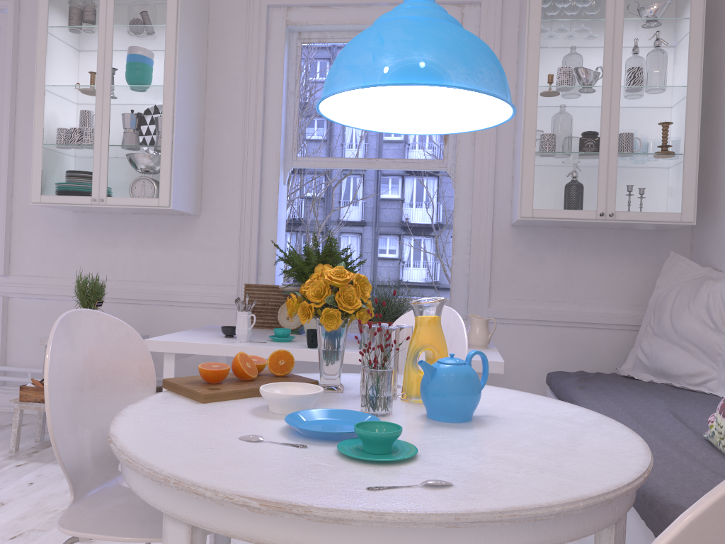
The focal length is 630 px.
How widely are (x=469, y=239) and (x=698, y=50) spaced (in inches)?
56.2

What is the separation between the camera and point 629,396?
259cm

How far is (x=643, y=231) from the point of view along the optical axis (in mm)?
3370

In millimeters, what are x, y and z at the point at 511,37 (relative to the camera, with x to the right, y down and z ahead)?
(823, -1292, 3468)

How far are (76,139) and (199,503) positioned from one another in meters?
2.96

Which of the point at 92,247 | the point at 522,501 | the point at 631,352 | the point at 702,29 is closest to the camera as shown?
the point at 522,501

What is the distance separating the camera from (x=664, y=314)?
3045 millimetres

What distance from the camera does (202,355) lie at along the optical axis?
12.2 feet

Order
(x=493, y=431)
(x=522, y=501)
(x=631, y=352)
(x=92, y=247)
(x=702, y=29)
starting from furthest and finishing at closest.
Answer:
(x=92, y=247) → (x=631, y=352) → (x=702, y=29) → (x=493, y=431) → (x=522, y=501)

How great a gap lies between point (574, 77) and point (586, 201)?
0.60 metres

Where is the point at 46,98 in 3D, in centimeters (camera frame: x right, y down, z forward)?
(-173, -95, 343)

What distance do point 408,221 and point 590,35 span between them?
3.95 metres

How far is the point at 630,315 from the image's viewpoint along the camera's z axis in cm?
336

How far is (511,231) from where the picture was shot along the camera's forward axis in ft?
11.4

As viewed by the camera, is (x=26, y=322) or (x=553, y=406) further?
(x=26, y=322)

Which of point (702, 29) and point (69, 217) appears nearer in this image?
point (702, 29)

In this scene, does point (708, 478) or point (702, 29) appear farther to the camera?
point (702, 29)

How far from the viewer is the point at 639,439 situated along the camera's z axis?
1.31 metres

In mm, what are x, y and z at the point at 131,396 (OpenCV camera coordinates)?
(-577, 310, 1567)

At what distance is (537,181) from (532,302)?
0.72 metres

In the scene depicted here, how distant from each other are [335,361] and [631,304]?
2.29 m

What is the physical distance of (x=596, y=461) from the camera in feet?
3.75

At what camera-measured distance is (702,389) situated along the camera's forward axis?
2.76 metres
